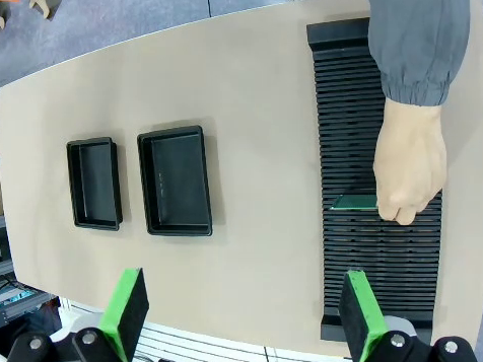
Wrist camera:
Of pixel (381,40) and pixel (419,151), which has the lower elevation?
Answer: pixel (419,151)
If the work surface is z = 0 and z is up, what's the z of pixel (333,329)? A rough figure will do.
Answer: 48 mm
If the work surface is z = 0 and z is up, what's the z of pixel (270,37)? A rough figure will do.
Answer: 0 mm
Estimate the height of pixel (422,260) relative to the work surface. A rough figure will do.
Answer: 21 mm
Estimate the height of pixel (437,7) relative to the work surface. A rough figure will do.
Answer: 228 mm
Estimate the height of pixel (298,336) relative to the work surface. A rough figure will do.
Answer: 0 mm
